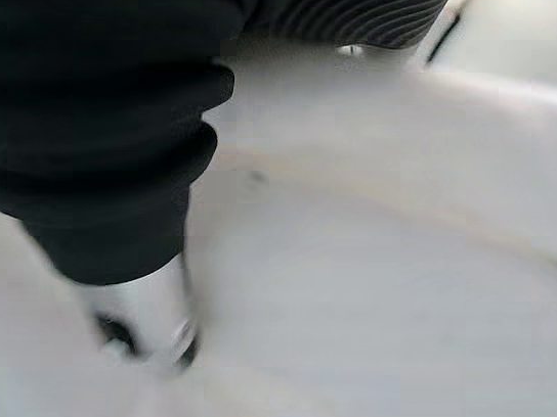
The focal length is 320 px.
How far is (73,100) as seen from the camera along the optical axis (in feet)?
0.400

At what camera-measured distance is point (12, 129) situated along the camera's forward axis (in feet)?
0.398

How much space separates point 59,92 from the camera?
12.1 centimetres

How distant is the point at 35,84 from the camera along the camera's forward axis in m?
0.118

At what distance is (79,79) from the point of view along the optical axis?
0.398 feet

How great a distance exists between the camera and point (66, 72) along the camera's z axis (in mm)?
119

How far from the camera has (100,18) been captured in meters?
0.117

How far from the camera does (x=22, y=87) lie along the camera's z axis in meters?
0.118

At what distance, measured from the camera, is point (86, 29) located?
11.7 centimetres
